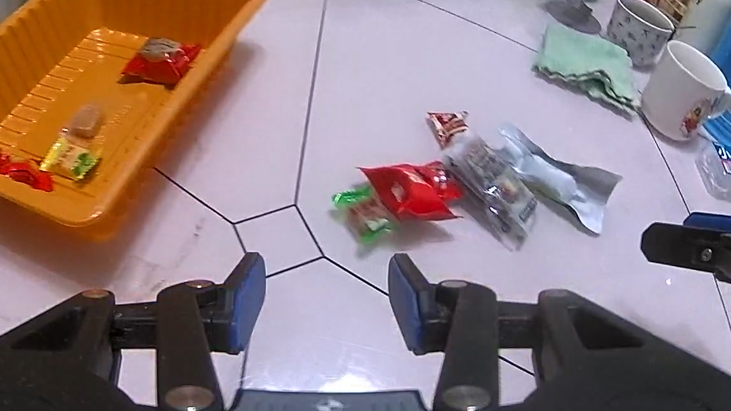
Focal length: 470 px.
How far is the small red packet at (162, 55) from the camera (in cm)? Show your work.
Physical size: about 3.8 cm
Endpoints: (158, 83), (165, 39)
Apparent size = sqrt((165 - 158)^2 + (83 - 39)^2) = 45 px
Distance from the camera = focal length * physical size / apparent size = 470 * 3.8 / 45 = 39.7 cm
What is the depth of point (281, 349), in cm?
24.7
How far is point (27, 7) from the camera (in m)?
0.349
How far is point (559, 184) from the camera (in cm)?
33.0
